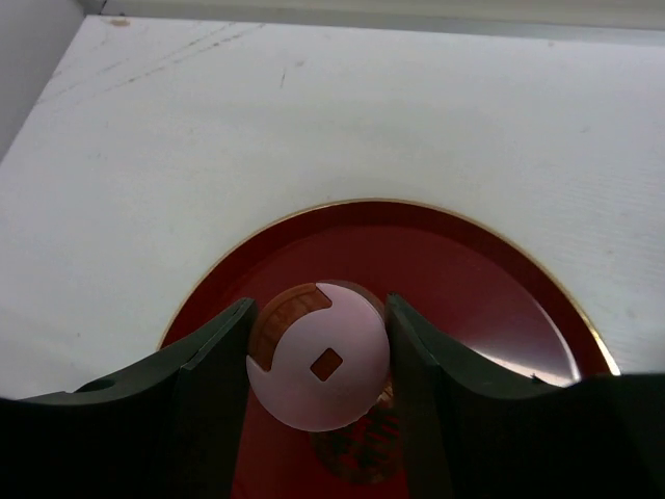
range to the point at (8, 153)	44.0 cm.
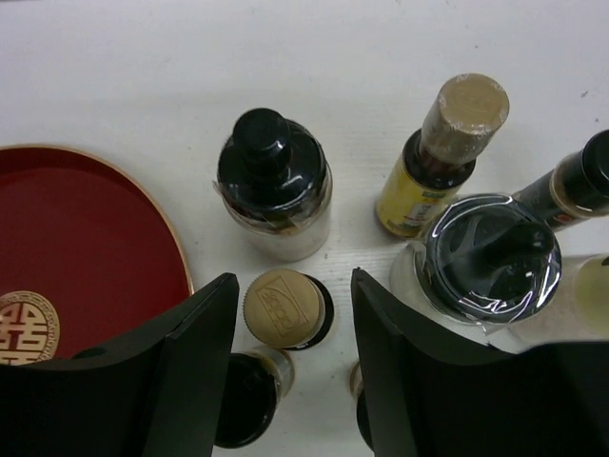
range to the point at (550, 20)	32.8 cm.
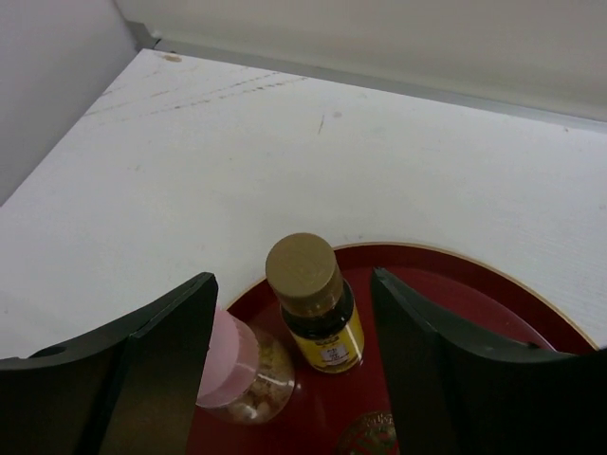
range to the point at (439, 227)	31.1 cm.
